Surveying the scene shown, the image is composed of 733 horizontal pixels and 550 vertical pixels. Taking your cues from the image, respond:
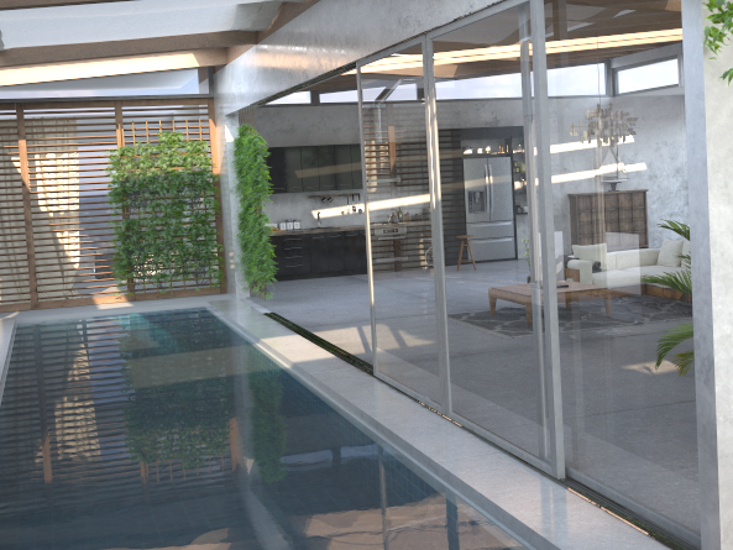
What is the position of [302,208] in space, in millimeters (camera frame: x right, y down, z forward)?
(-1130, -1185, 19509)

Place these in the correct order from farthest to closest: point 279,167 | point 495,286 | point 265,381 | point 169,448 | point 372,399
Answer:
1. point 279,167
2. point 265,381
3. point 372,399
4. point 169,448
5. point 495,286

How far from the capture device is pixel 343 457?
719cm

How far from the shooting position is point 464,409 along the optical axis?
7516mm

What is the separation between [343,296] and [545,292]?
10.1 metres

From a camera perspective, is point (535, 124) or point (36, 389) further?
point (36, 389)

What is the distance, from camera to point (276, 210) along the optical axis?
63.6ft

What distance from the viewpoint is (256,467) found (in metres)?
7.10

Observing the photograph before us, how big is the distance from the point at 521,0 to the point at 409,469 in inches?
114

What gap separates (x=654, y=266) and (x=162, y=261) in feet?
41.6

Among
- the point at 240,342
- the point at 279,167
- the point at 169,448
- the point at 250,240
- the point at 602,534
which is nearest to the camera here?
the point at 602,534

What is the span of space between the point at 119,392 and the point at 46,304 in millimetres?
7360

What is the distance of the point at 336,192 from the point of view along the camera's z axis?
19671 millimetres

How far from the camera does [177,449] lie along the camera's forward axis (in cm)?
774

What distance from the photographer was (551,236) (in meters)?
6.00

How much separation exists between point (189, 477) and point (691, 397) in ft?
11.1

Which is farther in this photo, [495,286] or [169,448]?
[169,448]

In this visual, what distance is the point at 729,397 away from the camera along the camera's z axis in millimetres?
4538

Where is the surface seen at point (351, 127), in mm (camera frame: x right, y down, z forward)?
(-261, -2638, 19650)

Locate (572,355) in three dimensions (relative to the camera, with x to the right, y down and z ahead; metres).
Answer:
(1.14, 0.44, 6.01)

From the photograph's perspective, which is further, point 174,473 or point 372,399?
point 372,399

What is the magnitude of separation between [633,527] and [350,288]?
471 inches

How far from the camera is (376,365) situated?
31.3 ft
